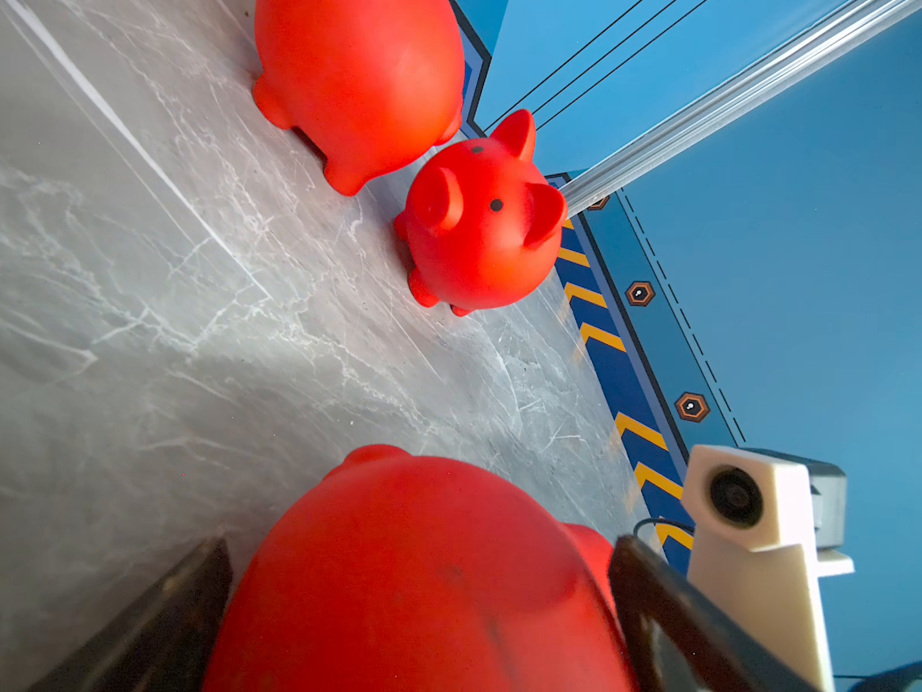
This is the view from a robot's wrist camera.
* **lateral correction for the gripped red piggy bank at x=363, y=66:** Left.
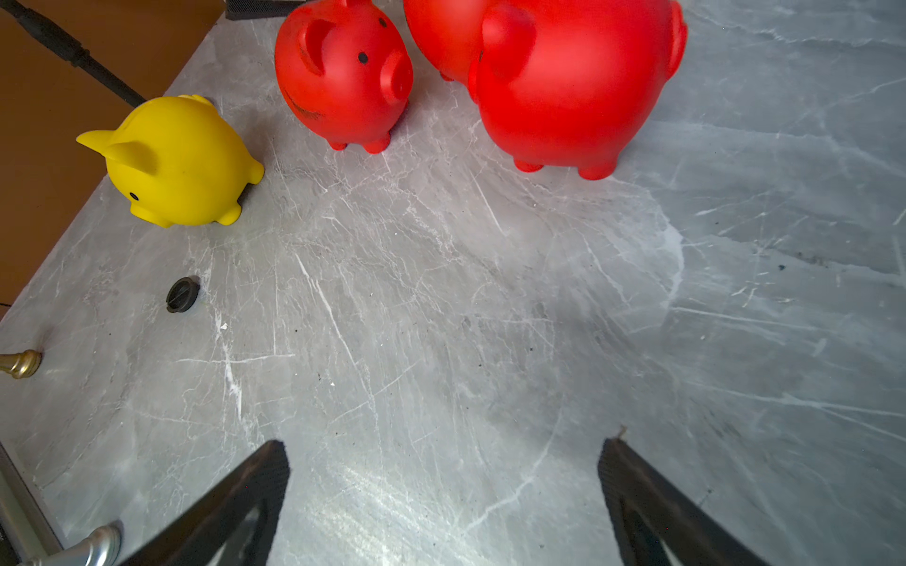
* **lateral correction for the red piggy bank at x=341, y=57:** Left.
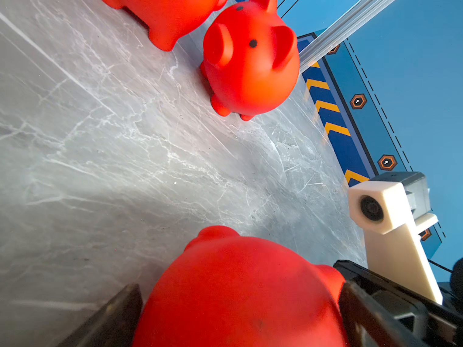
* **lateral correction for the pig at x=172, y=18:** Left.
